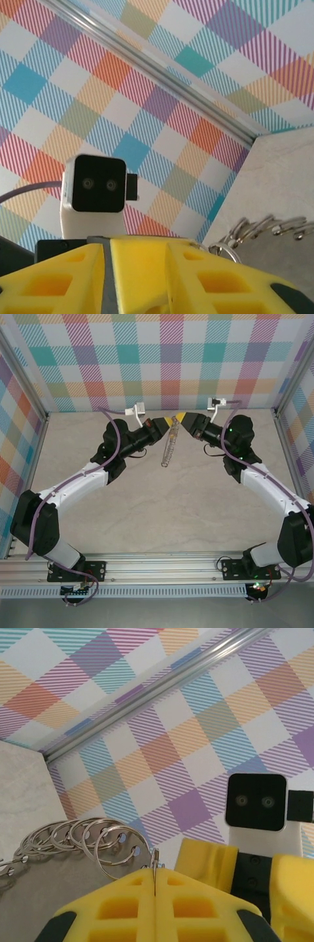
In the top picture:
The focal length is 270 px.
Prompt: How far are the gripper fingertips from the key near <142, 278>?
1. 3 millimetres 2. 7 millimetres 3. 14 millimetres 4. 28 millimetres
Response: 4

